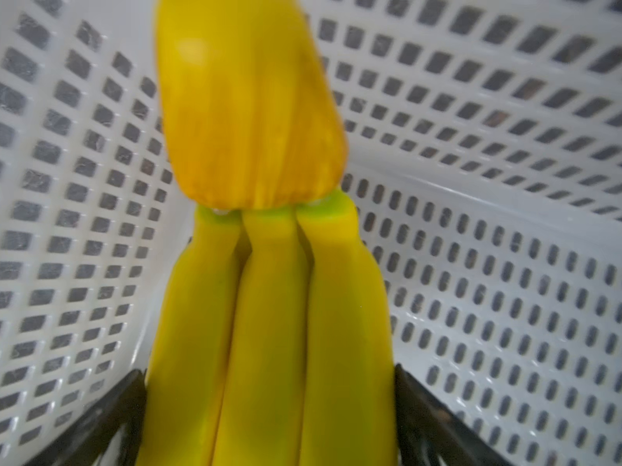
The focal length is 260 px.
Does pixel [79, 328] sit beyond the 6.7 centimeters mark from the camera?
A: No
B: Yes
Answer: B
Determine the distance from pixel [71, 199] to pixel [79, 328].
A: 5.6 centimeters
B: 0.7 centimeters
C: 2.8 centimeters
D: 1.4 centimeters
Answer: A
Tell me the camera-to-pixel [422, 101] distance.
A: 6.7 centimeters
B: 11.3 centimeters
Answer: B
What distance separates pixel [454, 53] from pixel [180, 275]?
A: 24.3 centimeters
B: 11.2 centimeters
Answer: B
